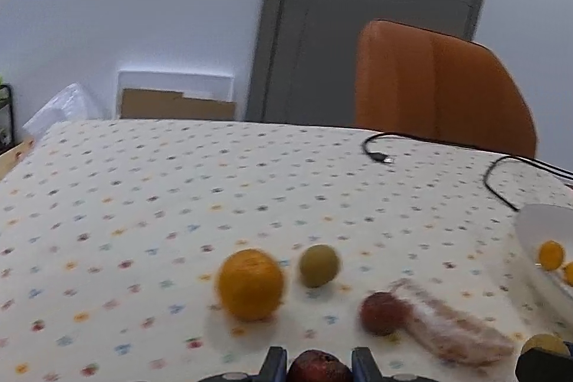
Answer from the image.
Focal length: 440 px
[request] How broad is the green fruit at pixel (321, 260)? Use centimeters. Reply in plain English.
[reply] Close to 2.6 centimeters.
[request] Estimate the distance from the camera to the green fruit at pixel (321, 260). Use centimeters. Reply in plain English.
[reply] Roughly 27.0 centimeters from the viewpoint.
